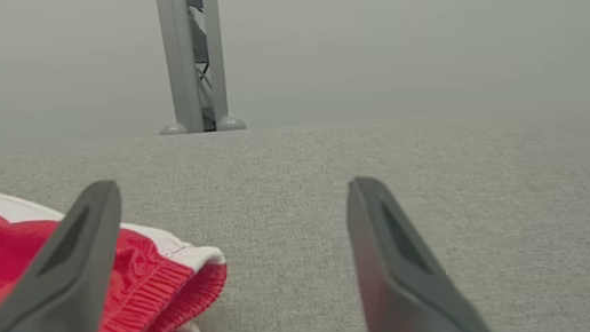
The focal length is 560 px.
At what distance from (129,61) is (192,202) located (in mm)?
405

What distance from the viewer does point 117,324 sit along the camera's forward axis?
18.2cm

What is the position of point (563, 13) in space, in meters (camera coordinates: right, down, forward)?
(0.314, -0.181, 0.701)

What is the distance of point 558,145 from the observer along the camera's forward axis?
0.396 metres

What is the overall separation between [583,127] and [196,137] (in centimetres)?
28.0

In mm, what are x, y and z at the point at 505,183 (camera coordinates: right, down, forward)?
(123, 10, 351)

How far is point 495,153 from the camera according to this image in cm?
38.6

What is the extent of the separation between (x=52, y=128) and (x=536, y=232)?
1.972ft

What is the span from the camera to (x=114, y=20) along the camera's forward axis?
65.2 cm

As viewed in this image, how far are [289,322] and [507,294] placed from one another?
0.098 meters

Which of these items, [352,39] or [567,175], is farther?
[352,39]

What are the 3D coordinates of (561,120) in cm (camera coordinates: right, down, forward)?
(19.4, -3.4, 43.8)

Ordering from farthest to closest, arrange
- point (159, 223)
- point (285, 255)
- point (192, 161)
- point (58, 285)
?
1. point (192, 161)
2. point (159, 223)
3. point (285, 255)
4. point (58, 285)

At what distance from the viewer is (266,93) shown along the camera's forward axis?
2.391ft

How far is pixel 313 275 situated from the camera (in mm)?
275

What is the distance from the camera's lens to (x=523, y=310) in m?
0.256

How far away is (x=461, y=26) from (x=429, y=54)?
48mm

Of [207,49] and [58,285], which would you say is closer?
[58,285]

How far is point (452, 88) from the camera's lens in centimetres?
74.2

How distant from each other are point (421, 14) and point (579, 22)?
19.0 centimetres

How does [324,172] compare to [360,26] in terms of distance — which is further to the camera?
[360,26]

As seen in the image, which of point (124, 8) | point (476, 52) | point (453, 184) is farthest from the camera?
point (476, 52)

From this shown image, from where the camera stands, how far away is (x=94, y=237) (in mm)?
86
